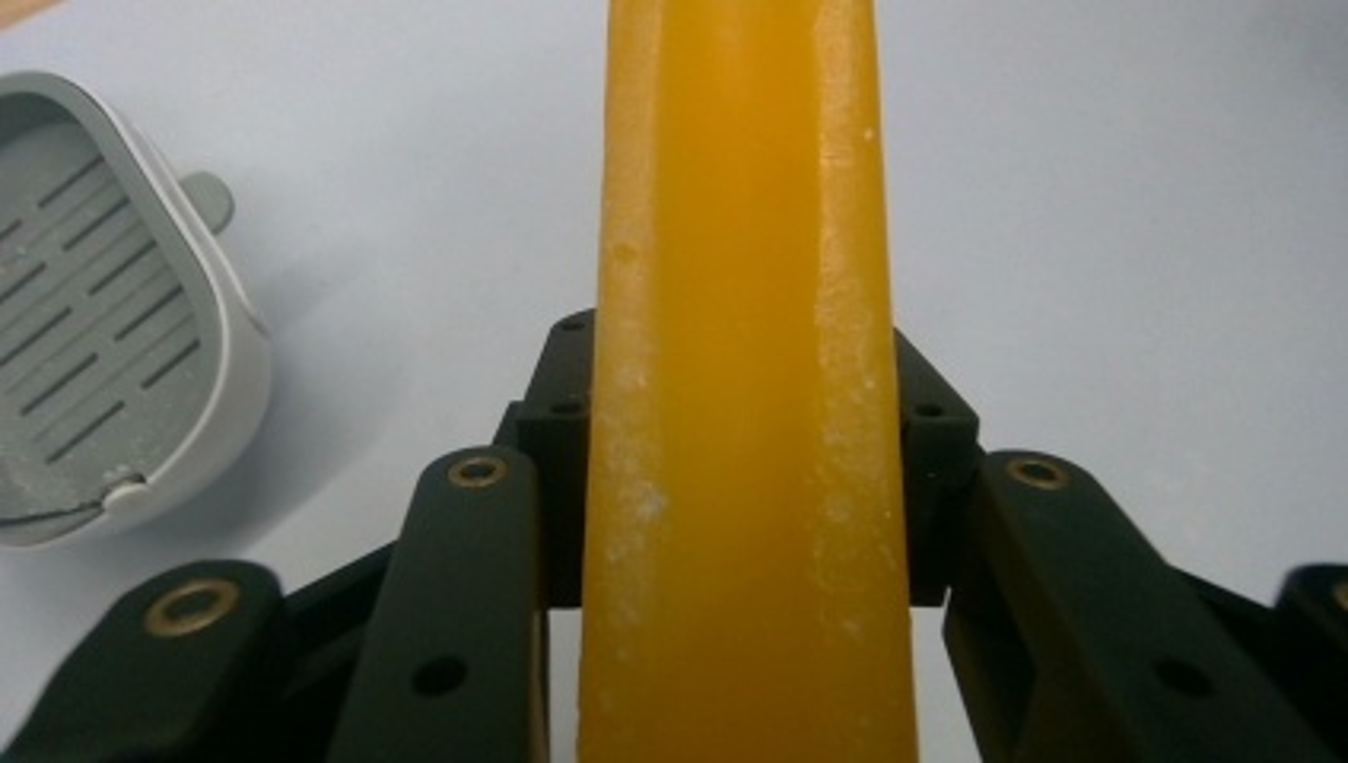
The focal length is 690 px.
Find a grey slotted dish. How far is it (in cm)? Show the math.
Position in the image: (100, 319)
Edge pixels: (135, 135), (135, 522)
Size in the image = 522 − 135 = 387 px
Physical size ≈ 10.2 cm
Depth = focal length × physical size ÷ size in the image = 690 × 10.2 ÷ 387 = 18.2 cm
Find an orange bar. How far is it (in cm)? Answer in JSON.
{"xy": [748, 383], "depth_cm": 7.4}
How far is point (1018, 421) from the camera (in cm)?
23.7
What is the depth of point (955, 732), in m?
0.203
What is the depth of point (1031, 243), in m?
0.261
